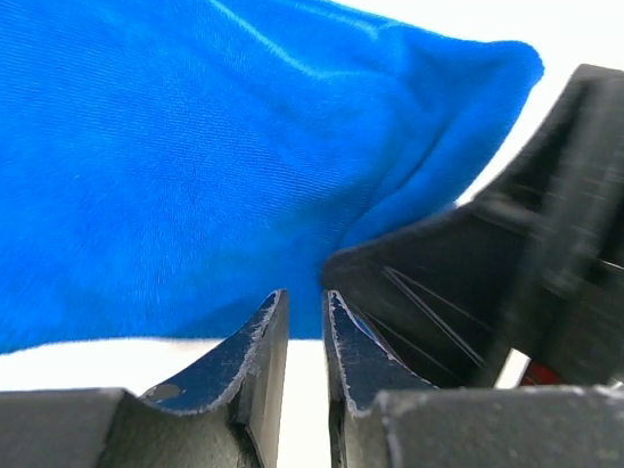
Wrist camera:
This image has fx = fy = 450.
how far past pixel 432,449 is pixel 302,421, depth-wise
A rough figure will do. Answer: 170 mm
What is the depth value of pixel 163,3? A rough figure will do. Answer: 160 mm
the depth at pixel 394,251? A rough figure will do. Answer: 146 mm
Could you estimate how far pixel 158,76 is from the camera? A rough figure will do. Answer: 163 mm
distance pixel 145,238 and pixel 432,449
A rough figure will do. Answer: 149 mm
what depth is pixel 107,41 at
A rough figure will do. Answer: 155 mm
How far from the camera would you say pixel 145,238 is? A rough figure will do. Answer: 162 mm
Please estimate how far pixel 158,76 lies from pixel 394,251. A rough figure will do. Answer: 106 mm
